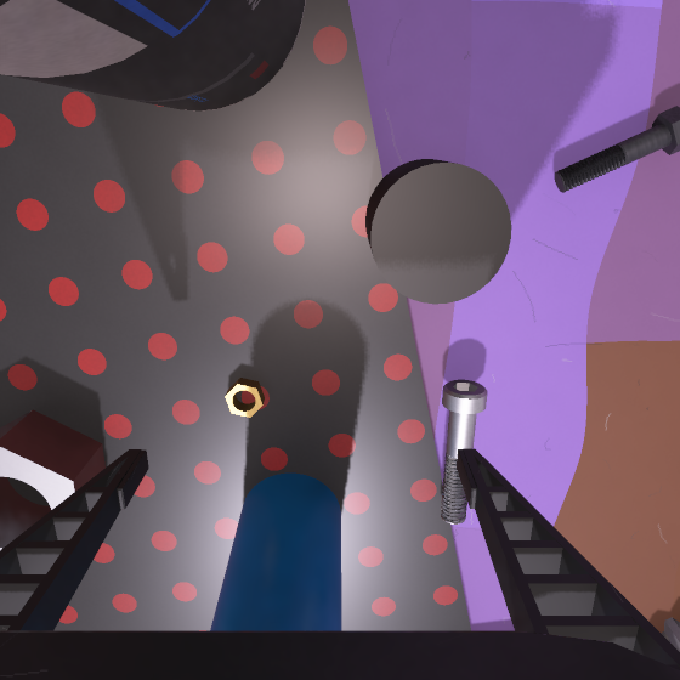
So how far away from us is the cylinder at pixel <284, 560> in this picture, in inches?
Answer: Approx. 5.5 in.
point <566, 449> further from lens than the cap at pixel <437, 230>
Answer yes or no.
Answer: Yes.
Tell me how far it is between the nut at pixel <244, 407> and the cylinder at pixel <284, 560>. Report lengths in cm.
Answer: Approx. 4.6 cm.
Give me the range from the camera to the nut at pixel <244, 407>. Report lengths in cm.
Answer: Approx. 16.6 cm.
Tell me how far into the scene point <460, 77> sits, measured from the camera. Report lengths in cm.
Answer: Approx. 14.1 cm.
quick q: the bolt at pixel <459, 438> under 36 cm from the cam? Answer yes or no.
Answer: Yes.
